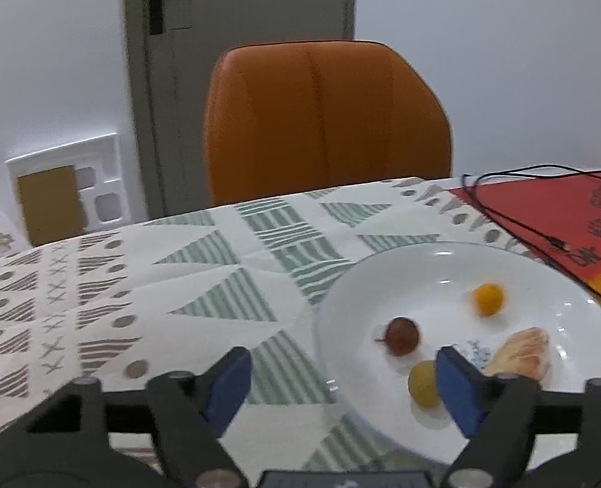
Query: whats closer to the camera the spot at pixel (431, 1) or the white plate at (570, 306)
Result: white plate at (570, 306)
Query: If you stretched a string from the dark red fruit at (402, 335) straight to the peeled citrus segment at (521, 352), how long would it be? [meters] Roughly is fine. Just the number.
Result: 0.08
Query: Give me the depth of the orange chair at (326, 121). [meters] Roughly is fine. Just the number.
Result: 0.75
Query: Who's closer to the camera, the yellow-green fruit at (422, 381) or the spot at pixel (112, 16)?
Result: yellow-green fruit at (422, 381)
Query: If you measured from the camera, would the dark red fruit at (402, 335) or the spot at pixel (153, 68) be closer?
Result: dark red fruit at (402, 335)
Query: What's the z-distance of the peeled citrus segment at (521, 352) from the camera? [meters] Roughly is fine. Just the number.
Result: 0.24
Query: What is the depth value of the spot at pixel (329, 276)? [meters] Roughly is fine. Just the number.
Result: 0.35
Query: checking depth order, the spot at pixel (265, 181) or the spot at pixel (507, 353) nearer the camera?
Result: spot at pixel (507, 353)
